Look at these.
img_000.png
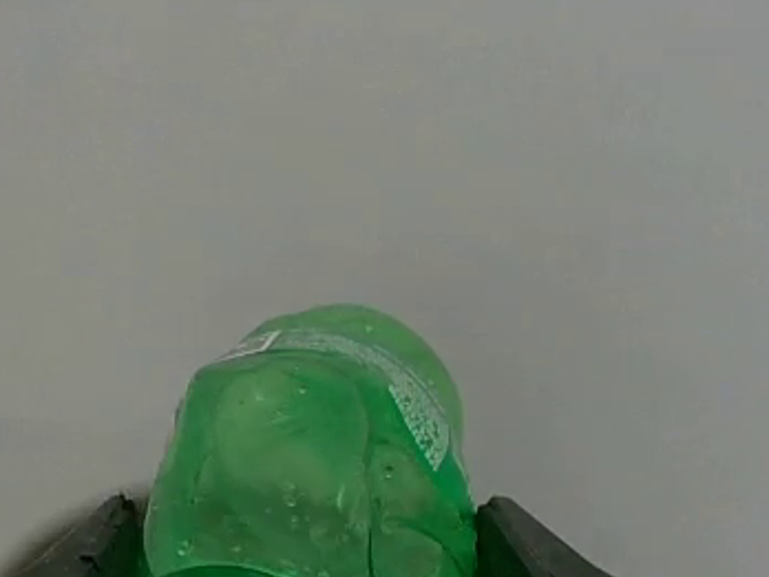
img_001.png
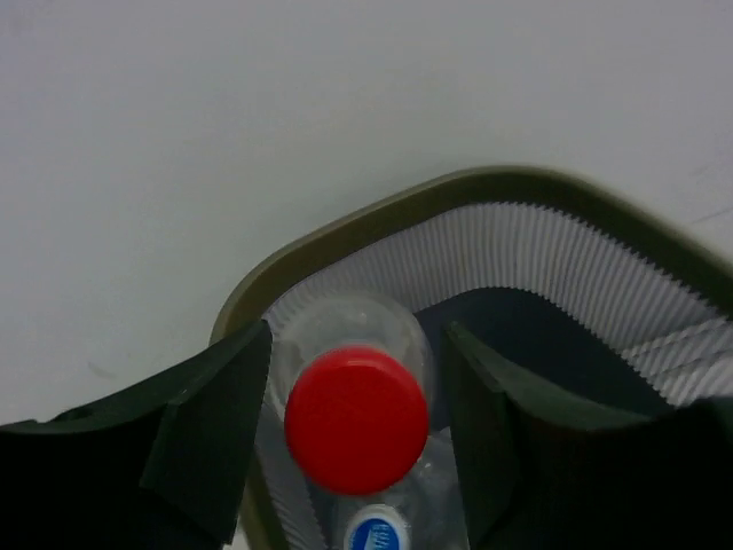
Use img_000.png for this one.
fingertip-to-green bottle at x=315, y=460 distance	3.6 centimeters.
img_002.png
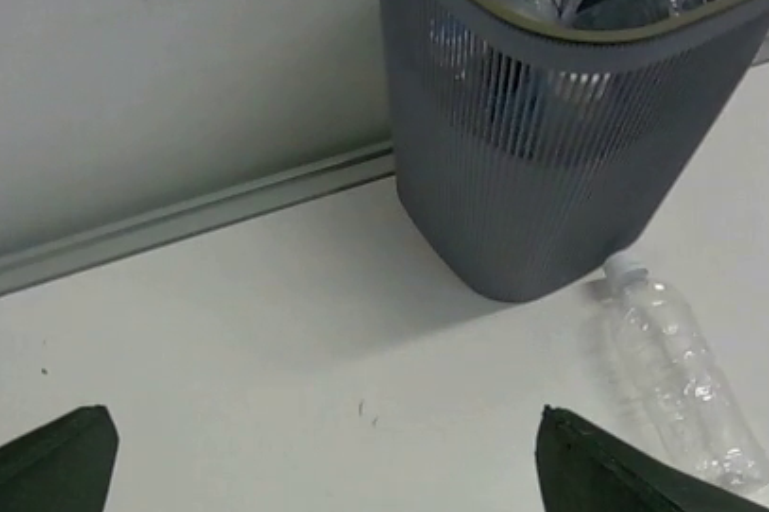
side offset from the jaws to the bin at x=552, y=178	Right: 14.1 centimeters.
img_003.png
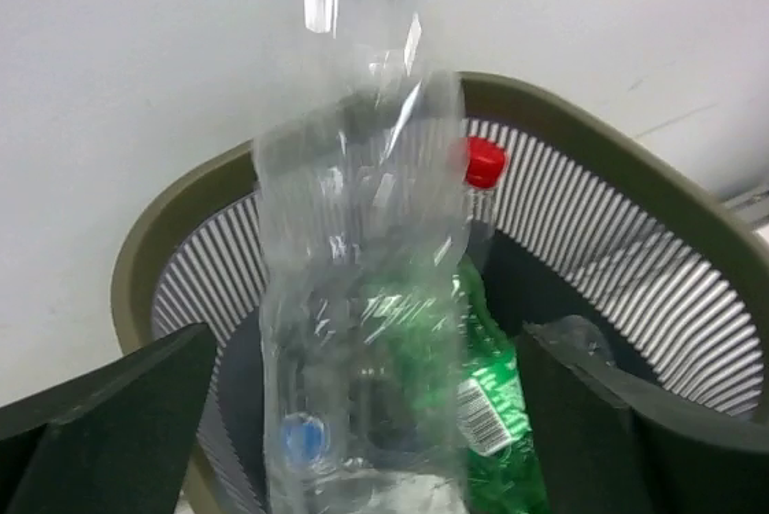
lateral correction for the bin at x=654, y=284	Right.
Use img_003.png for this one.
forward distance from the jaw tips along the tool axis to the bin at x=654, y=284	9.4 centimeters.
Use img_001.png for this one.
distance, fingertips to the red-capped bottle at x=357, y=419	3.4 centimeters.
